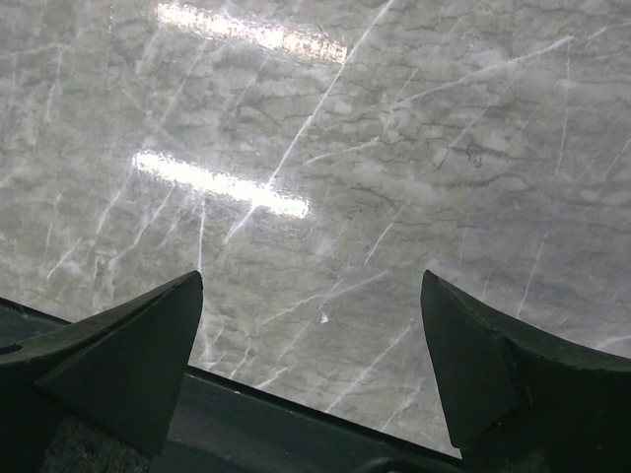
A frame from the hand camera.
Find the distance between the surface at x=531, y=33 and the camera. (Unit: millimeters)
about 194 mm
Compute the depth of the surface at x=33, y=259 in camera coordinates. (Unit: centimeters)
about 29.3 cm
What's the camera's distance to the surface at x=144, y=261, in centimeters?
about 27.4 cm
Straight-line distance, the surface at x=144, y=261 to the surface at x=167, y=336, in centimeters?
about 17.6 cm
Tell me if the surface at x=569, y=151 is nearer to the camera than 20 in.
yes
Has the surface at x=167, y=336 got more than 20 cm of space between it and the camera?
no
